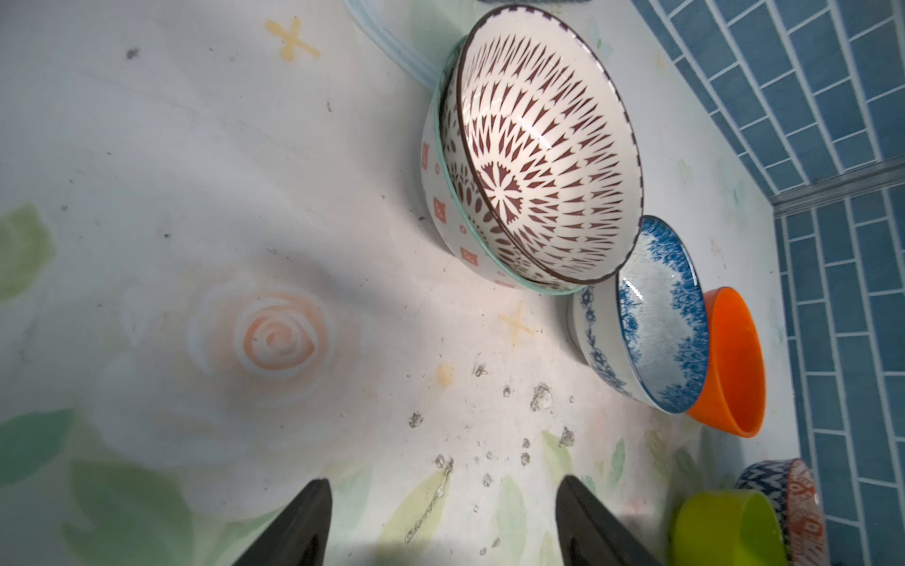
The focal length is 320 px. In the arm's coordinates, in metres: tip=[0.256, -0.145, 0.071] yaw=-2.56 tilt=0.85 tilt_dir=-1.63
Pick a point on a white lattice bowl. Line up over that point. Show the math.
White lattice bowl: at (460, 237)
Where the gripper would land: (367, 441)
Offset right in the image ≈ 0.021 m
Offset up in the image ≈ 0.083 m
Image right, in the arm's axes = (cos(yaw), sin(yaw)) = (cos(-2.56), sin(-2.56)) = (-0.836, -0.549)
Image up, in the arm's axes = (-sin(yaw), cos(yaw)) = (0.549, -0.836)
Move = offset right × image right + offset up × image up = 0.021 × (-0.836, -0.549) + 0.083 × (0.549, -0.836) = (0.028, -0.081) m
Target = tip + move = (0.256, -0.145) + (0.028, -0.081) = (0.284, -0.226) m
Distance to move = √(0.028² + (-0.081)²) = 0.086 m
Lined up before the move (within 0.02 m)? 0.086 ≥ 0.02, so no
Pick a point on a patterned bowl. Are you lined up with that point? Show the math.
Patterned bowl: at (639, 315)
Where the gripper would land: (367, 441)
Offset right in the image ≈ 0.200 m
Offset up in the image ≈ 0.066 m
Image right, in the arm's axes = (cos(yaw), sin(yaw)) = (cos(-2.56), sin(-2.56)) = (-0.836, -0.549)
Image up, in the arm's axes = (-sin(yaw), cos(yaw)) = (0.549, -0.836)
Move = offset right × image right + offset up × image up = 0.200 × (-0.836, -0.549) + 0.066 × (0.549, -0.836) = (-0.131, -0.165) m
Target = tip + move = (0.256, -0.145) + (-0.131, -0.165) = (0.125, -0.310) m
Distance to move = √((-0.131)² + (-0.165)²) = 0.211 m
Lined up (within 0.02 m)? 0.211 ≥ 0.02, so no
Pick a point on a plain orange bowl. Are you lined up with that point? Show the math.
Plain orange bowl: at (721, 407)
Where the gripper would land: (367, 441)
Offset right in the image ≈ 0.233 m
Offset up in the image ≈ 0.003 m
Image right, in the arm's axes = (cos(yaw), sin(yaw)) = (cos(-2.56), sin(-2.56)) = (-0.836, -0.549)
Image up, in the arm's axes = (-sin(yaw), cos(yaw)) = (0.549, -0.836)
Move = offset right × image right + offset up × image up = 0.233 × (-0.836, -0.549) + 0.003 × (0.549, -0.836) = (-0.193, -0.130) m
Target = tip + move = (0.256, -0.145) + (-0.193, -0.130) = (0.063, -0.275) m
Distance to move = √((-0.193)² + (-0.130)²) = 0.233 m
Lined up (within 0.02 m)? 0.233 ≥ 0.02, so no
